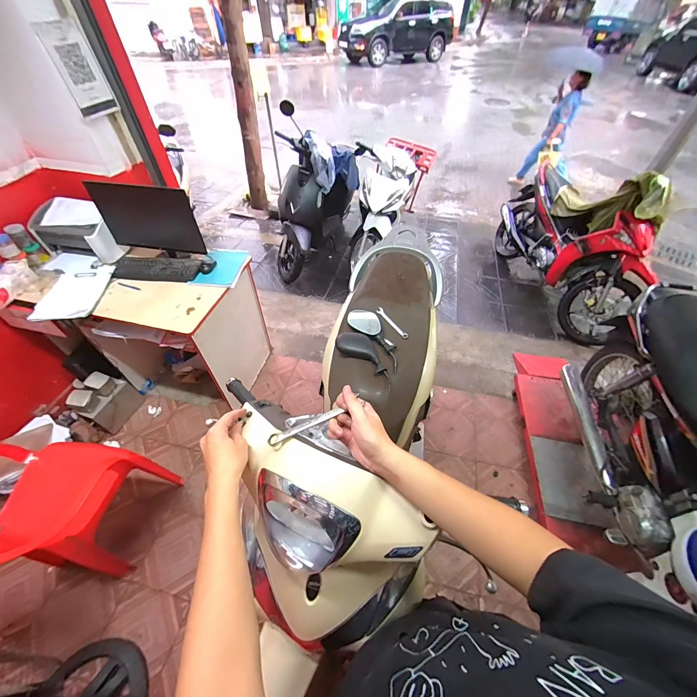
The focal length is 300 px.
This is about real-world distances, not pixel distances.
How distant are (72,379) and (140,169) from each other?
1.19 m

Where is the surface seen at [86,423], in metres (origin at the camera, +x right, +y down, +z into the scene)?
(-1.383, 0.394, 1.606)

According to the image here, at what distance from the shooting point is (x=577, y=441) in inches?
63.54

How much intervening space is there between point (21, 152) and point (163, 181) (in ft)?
1.78

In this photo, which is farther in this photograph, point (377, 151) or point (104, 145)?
point (377, 151)

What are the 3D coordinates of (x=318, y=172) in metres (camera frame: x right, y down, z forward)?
(-0.220, -1.306, 2.258)

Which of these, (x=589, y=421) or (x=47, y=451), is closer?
(x=47, y=451)

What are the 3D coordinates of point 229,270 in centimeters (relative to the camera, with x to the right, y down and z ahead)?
(-56.1, -36.8, 143.2)

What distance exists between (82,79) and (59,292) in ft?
2.82

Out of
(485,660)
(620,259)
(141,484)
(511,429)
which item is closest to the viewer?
(485,660)

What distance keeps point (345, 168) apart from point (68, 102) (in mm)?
1741

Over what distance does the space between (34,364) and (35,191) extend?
829 millimetres

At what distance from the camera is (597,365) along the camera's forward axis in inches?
61.61

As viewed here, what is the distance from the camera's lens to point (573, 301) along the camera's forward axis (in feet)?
7.49

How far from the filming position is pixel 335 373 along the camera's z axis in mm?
1078

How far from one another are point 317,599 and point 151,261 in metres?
1.55

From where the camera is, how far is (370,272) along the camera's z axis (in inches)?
46.91

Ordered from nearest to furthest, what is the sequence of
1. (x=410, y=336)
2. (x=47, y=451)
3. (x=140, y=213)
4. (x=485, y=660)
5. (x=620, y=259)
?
(x=485, y=660)
(x=410, y=336)
(x=47, y=451)
(x=140, y=213)
(x=620, y=259)

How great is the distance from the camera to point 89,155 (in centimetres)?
136.6

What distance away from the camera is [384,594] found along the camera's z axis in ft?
1.86

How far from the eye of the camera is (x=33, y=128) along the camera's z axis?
1.33 m

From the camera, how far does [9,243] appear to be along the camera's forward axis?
1343 millimetres

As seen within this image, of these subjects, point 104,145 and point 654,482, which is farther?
point 104,145
